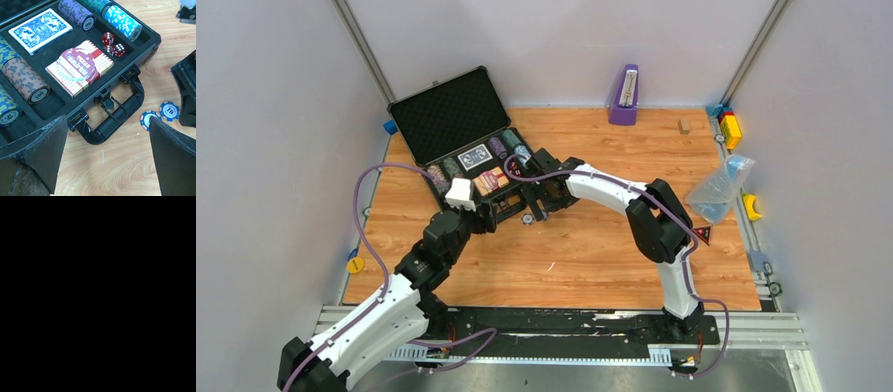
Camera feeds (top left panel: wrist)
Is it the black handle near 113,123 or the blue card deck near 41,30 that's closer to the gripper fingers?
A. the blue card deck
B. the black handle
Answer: B
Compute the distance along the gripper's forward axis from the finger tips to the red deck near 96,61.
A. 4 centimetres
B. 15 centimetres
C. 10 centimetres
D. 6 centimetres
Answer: B
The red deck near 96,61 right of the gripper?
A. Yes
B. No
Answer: B
